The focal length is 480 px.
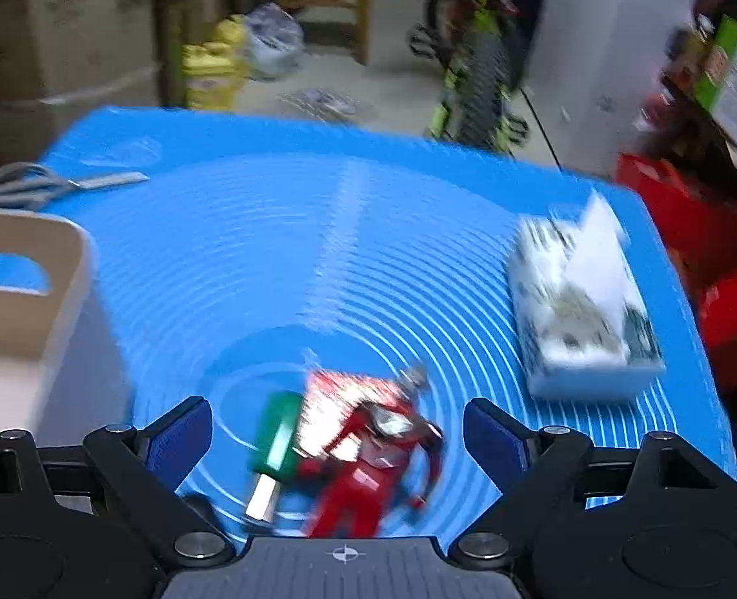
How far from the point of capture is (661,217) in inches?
32.98

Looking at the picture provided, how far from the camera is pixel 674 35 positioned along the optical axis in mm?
960

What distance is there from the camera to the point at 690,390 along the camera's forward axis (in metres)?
0.323

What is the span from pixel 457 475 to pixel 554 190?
33.6 cm

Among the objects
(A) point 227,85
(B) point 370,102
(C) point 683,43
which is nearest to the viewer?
(C) point 683,43

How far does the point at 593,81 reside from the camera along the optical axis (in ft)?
3.801

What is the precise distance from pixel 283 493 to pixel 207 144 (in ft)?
1.190

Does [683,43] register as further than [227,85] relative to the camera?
No

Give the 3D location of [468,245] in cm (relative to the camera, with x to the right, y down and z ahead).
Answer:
(8.4, -4.5, 39.9)

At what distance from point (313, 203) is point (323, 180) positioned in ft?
0.121

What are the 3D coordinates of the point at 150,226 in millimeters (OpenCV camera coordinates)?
(-183, -62, 373)

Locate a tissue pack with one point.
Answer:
(580,306)

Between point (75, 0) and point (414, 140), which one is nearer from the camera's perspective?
point (414, 140)

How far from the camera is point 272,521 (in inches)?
8.96

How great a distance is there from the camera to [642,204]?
1.619 feet

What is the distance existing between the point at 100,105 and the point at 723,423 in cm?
113.7

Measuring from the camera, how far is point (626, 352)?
0.274m

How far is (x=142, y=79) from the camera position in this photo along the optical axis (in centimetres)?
97.4
